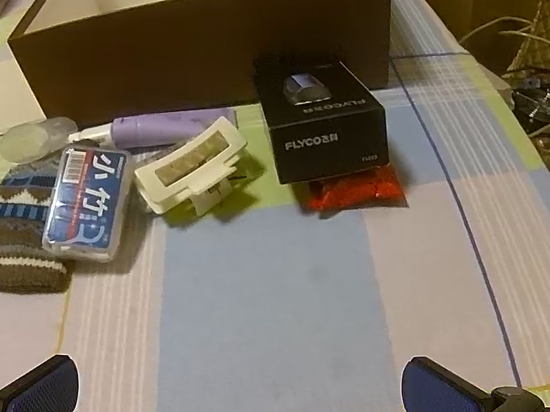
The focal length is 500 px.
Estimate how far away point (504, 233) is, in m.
0.32
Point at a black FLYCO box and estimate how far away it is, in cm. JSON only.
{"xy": [323, 122], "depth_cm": 31.5}
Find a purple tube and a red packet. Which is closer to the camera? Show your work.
Purple tube: pixel (169, 125), depth ≈ 42.8 cm
Red packet: pixel (354, 192), depth ≈ 34.8 cm
Compare the depths: 34.8 < 42.8
Closer: red packet
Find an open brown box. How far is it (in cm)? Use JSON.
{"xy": [202, 48], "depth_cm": 40.7}
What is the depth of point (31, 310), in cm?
35.3
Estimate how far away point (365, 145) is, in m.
0.32
